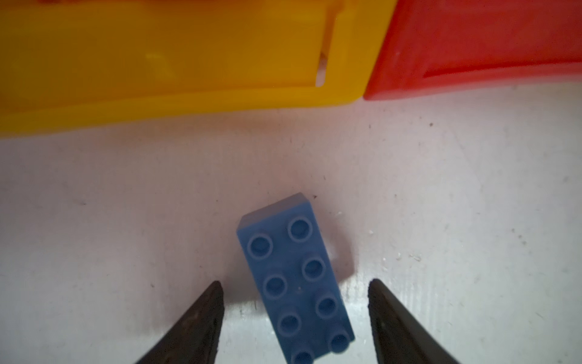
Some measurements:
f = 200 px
I want to know how far the surface at <71, 228> is from the blue brick located at <297, 270>.
~10.0 cm
I want to know how far the surface at <195, 55> is from the surface at <522, 195>.
~17.1 cm
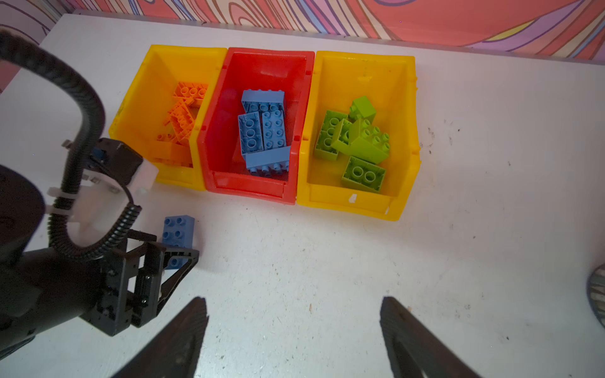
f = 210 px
I want to know how far the bins located at <252, 192> is from the surface at <211, 24>.
~40.3 cm
I want to know how far the surface at <75, 46> is from the bench located at <326, 262>.
~65.3 cm
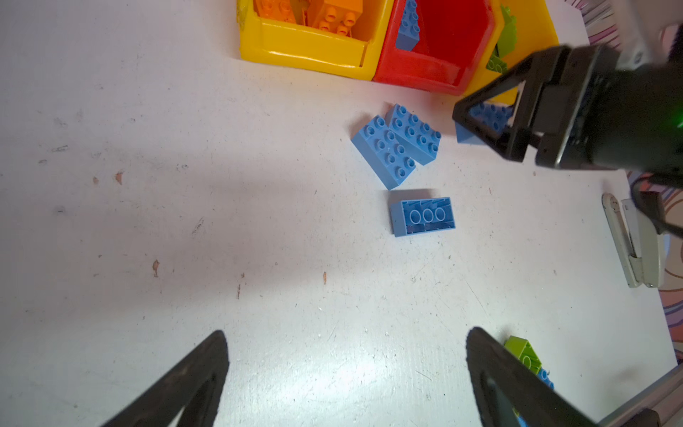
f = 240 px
I want to know how far the upturned blue brick located at <423, 216> is from the surface at <301, 366>.
~16.6 cm
I want to know how far the surface at <276, 285> is from the surface at <541, 199>.
~39.0 cm
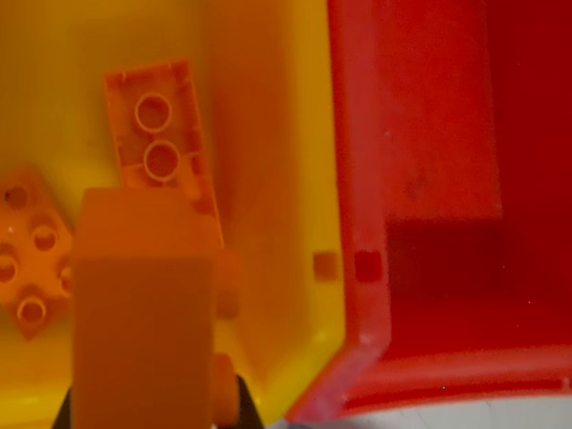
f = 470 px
I want to know how far the surface at <158, 148> is from the surface at <290, 237>.
~5.9 cm
I want to know how far the surface at <25, 20> is from the surface at <284, 408>.
~15.4 cm
